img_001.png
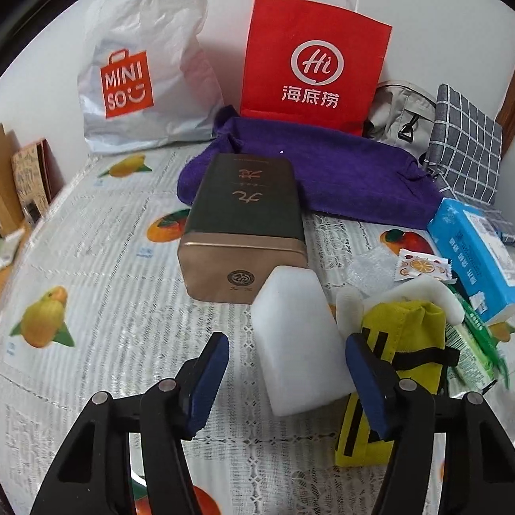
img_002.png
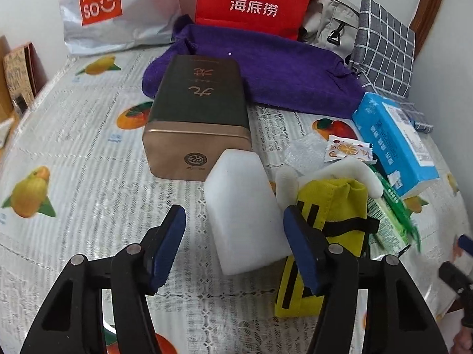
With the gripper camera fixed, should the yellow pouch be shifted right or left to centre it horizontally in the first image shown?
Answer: left
